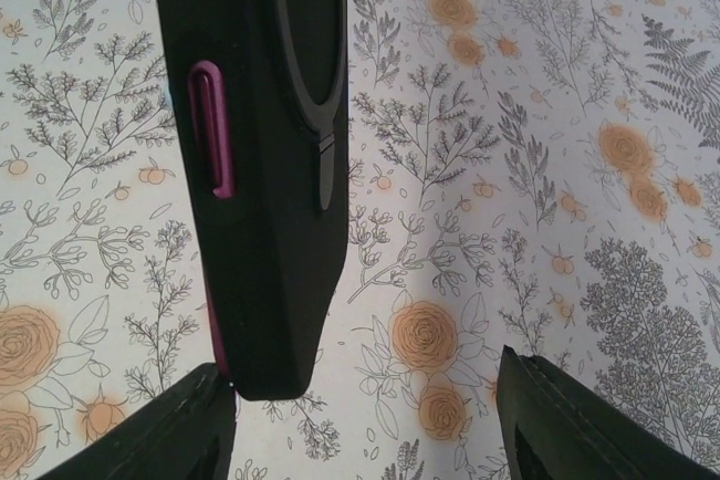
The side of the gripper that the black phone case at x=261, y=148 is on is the left.
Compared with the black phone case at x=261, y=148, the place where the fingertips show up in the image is lower.
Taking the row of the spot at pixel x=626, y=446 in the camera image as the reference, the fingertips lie above it.
